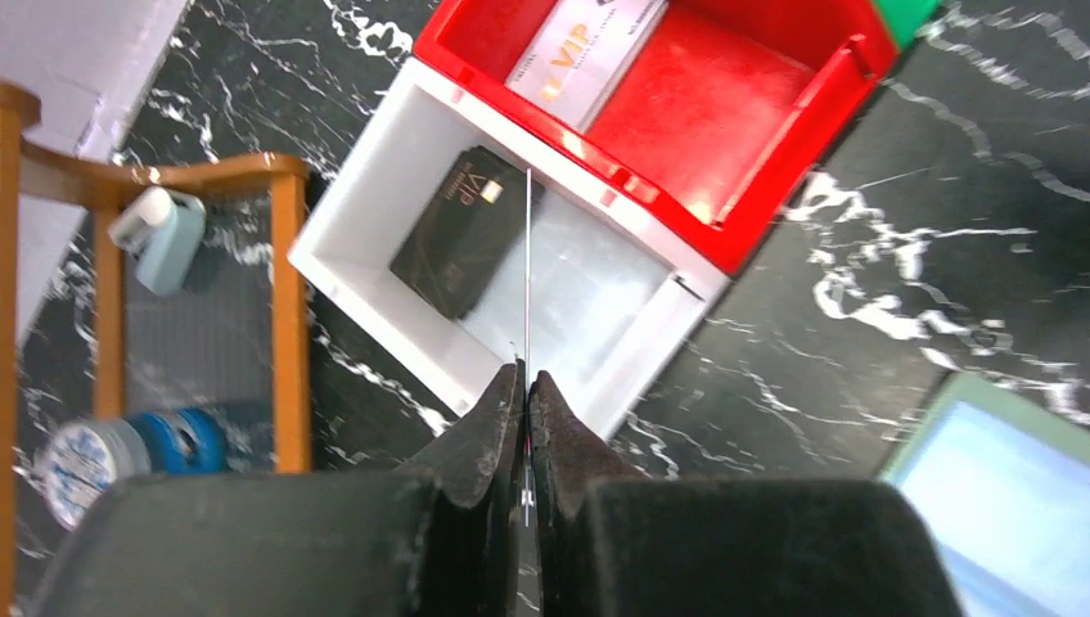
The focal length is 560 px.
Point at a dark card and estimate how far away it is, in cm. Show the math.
Pixel: (467, 230)
Edges: (427, 207), (504, 256)
Apparent size = √((504 - 427)² + (256 - 207)²) = 91 px
Real size ≈ 5.7 cm
Depth = focal length × real size / apparent size = 560 × 5.7 / 91 = 35.1 cm
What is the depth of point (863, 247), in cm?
26.9
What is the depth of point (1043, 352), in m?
0.24
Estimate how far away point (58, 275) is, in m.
0.46
